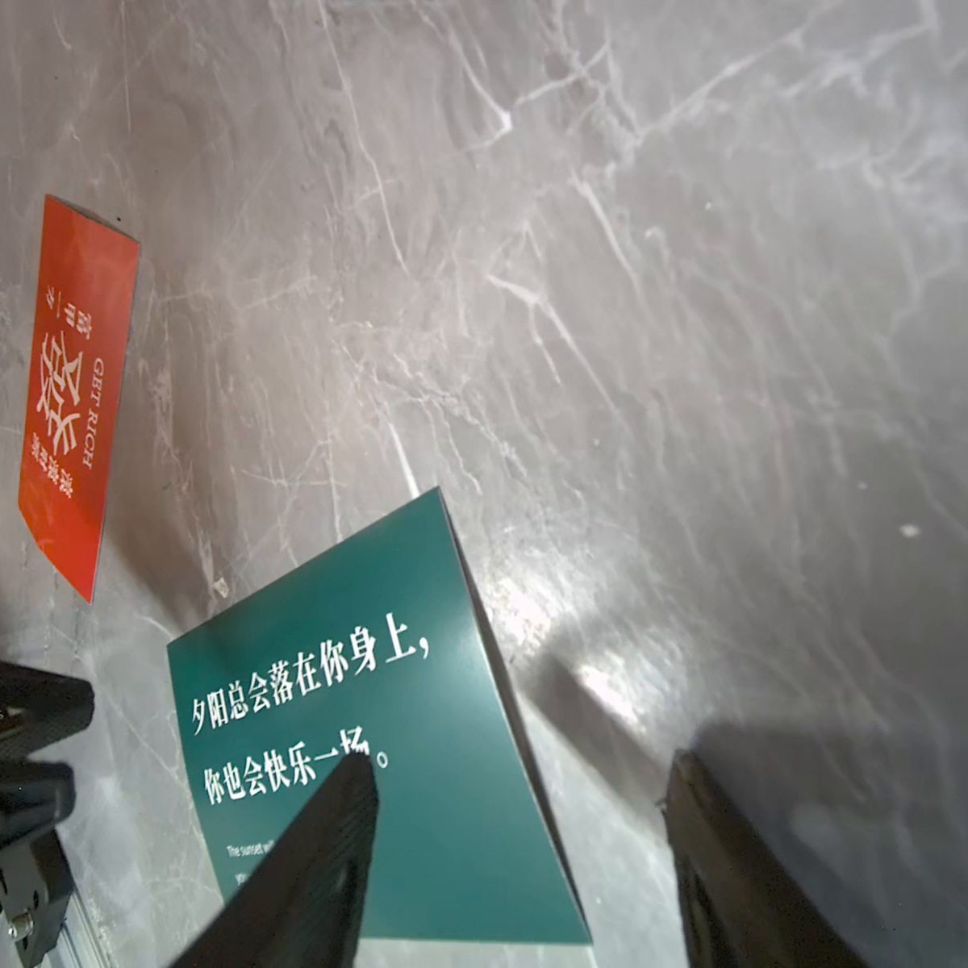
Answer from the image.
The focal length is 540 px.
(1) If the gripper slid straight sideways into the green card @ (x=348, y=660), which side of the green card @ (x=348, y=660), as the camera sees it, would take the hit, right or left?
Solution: right
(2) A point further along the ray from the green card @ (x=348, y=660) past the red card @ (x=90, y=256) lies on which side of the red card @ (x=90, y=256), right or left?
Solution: left
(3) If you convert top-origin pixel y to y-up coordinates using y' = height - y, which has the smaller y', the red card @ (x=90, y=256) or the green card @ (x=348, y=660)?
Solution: the green card
